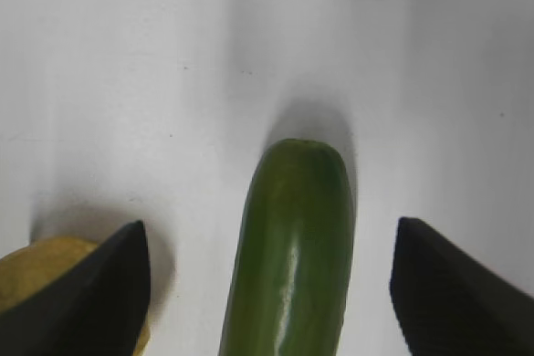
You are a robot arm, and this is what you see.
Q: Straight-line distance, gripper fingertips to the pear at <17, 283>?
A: 11.0 cm
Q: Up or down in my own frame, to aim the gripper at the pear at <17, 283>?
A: down
